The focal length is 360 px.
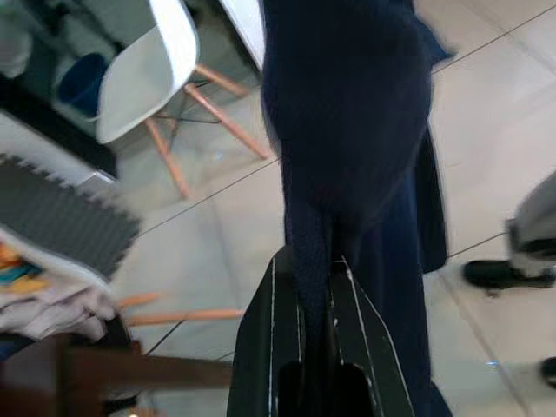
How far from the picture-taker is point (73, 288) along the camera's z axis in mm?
701

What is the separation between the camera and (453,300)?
908 millimetres

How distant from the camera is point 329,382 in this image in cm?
7.0

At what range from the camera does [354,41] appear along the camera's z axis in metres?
0.09

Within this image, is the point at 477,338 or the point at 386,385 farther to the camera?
the point at 477,338

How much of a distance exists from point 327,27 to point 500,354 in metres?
0.96

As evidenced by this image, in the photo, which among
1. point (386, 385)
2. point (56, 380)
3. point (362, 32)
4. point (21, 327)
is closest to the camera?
point (386, 385)

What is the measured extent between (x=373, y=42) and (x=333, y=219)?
4.6 centimetres

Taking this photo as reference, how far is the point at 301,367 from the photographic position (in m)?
0.07

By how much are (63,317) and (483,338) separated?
3.024 feet

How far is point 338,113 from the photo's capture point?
0.09m

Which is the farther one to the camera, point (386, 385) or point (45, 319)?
point (45, 319)

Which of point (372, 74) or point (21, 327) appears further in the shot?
point (21, 327)

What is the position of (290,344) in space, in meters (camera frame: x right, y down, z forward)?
(0.002, 0.026, 0.067)

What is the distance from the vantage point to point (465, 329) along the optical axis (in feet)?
2.85

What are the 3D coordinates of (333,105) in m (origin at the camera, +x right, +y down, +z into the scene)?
(0.013, -0.026, 0.090)

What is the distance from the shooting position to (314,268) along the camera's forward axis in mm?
79

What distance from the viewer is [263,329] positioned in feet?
0.23

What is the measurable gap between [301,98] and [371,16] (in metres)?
0.03

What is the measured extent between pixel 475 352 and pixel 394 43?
3.115 feet

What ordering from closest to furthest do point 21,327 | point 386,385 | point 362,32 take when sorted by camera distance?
point 386,385, point 362,32, point 21,327

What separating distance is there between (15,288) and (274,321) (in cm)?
81.9

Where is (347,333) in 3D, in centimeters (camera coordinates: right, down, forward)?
(1.3, 2.5, 6.9)
